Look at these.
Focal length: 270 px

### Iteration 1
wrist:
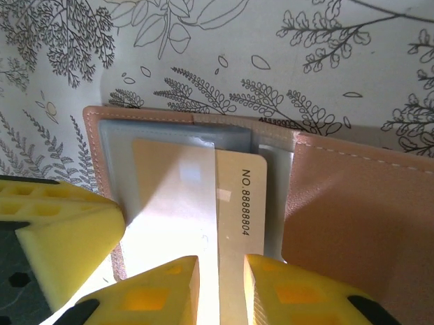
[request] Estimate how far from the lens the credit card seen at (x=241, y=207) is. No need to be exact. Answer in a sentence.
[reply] Its depth is about 9 centimeters.

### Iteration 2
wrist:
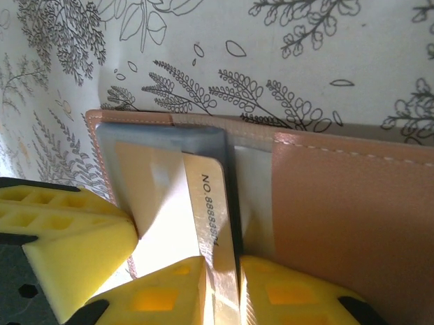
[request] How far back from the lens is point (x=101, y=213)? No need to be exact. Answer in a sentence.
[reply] It's roughly 12 centimeters from the lens.
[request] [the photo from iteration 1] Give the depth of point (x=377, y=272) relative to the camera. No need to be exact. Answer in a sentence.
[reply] The depth is 7 centimeters.
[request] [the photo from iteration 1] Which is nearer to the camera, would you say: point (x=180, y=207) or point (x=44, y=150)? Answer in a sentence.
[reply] That's point (x=180, y=207).
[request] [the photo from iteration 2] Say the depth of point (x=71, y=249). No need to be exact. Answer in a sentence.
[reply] I'd say 10 centimeters.
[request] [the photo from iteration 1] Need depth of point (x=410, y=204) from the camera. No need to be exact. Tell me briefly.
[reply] Approximately 6 centimeters.
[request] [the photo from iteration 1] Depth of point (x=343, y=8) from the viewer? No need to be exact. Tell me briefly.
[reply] Maybe 7 centimeters.
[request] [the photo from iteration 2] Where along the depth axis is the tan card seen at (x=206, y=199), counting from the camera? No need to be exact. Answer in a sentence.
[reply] The camera is 8 centimeters from the tan card seen at (x=206, y=199).
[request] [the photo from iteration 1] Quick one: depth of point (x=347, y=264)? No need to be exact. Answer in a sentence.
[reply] Its depth is about 7 centimeters.
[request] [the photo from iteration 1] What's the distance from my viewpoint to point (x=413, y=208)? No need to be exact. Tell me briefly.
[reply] Approximately 6 centimeters.
